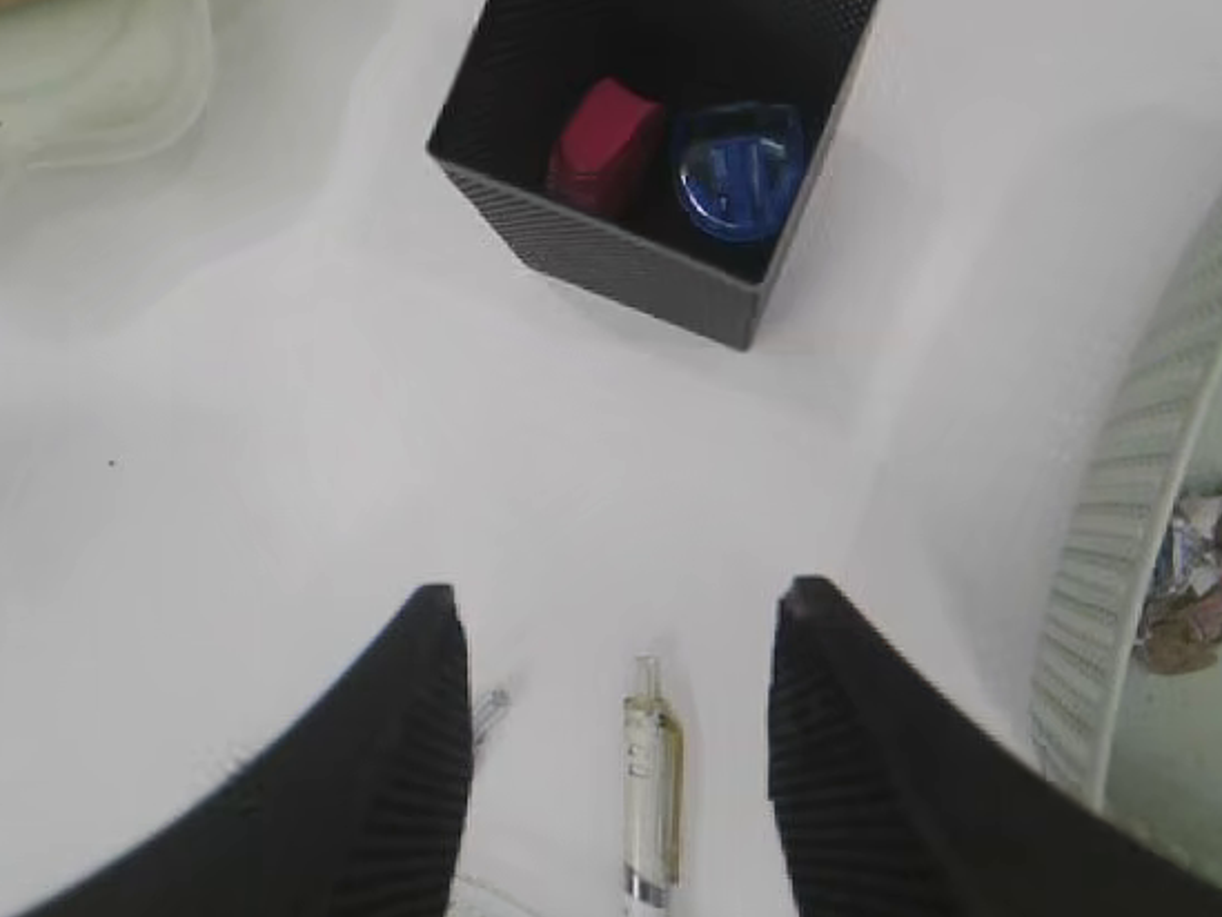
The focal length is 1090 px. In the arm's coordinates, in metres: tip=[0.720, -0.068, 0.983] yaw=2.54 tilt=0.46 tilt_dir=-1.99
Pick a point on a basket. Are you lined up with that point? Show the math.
Basket: pixel (1156, 481)
Where the gripper would land: (658, 490)
Gap right in the image ≈ 0.102 m
Gap up in the image ≈ 0.008 m
Image right, in the arm's axes = (cos(yaw), sin(yaw)) = (cos(2.54), sin(2.54)) = (-0.824, 0.566)
Image up, in the arm's axes = (-sin(yaw), cos(yaw)) = (-0.566, -0.824)
Move = gap right · image right + gap up · image up = 0.102 · (-0.824, 0.566) + 0.008 · (-0.566, -0.824) = (-0.089, 0.051) m
New position = tip + move = (0.720, -0.068) + (-0.089, 0.051) = (0.631, -0.017) m
Length of the move = √((-0.089)² + 0.051²) = 0.103 m
Lined up (within 0.02 m)? 0.103 ≥ 0.02, so no
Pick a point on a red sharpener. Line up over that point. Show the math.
Red sharpener: pixel (604, 145)
Where the gripper would land: (658, 490)
Gap right in the image ≈ -0.013 m
Gap up in the image ≈ 0.089 m
Image right, in the arm's axes = (cos(yaw), sin(yaw)) = (cos(2.54), sin(2.54)) = (-0.824, 0.566)
Image up, in the arm's axes = (-sin(yaw), cos(yaw)) = (-0.566, -0.824)
Move = gap right · image right + gap up · image up = -0.013 · (-0.824, 0.566) + 0.089 · (-0.566, -0.824) = (-0.040, -0.081) m
New position = tip + move = (0.720, -0.068) + (-0.040, -0.081) = (0.680, -0.149) m
Length of the move = √((-0.040)² + (-0.081)²) = 0.090 m
Already lined up (within 0.02 m)? 0.090 ≥ 0.02, so no
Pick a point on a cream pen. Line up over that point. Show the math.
Cream pen: pixel (651, 800)
Where the gripper would land: (658, 490)
Gap right in the image ≈ -0.002 m
Gap up in the image ≈ -0.084 m
Image right, in the arm's axes = (cos(yaw), sin(yaw)) = (cos(2.54), sin(2.54)) = (-0.824, 0.566)
Image up, in the arm's axes = (-sin(yaw), cos(yaw)) = (-0.566, -0.824)
Move = gap right · image right + gap up · image up = -0.002 · (-0.824, 0.566) + (-0.084) · (-0.566, -0.824) = (0.049, 0.068) m
New position = tip + move = (0.720, -0.068) + (0.049, 0.068) = (0.769, 0.000) m
Length of the move = √(0.049² + 0.068²) = 0.084 m
Already lined up (within 0.02 m)? 0.084 ≥ 0.02, so no
